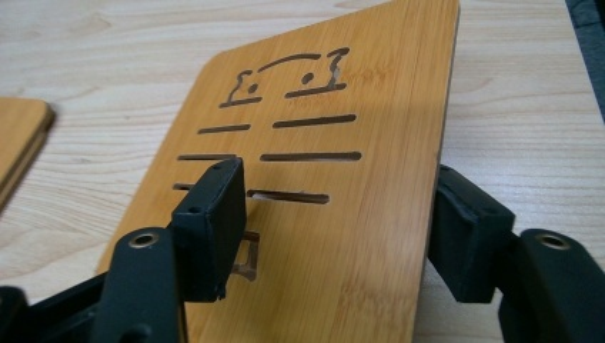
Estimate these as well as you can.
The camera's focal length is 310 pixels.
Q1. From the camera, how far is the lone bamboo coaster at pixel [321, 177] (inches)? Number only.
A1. 3.6

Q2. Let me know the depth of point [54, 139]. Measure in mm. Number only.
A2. 191

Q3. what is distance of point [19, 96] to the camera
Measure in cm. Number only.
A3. 21.8

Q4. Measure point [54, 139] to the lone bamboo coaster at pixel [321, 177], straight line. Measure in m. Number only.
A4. 0.189

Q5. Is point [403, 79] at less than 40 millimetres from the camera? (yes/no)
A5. no

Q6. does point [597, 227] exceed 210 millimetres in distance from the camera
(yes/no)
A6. no

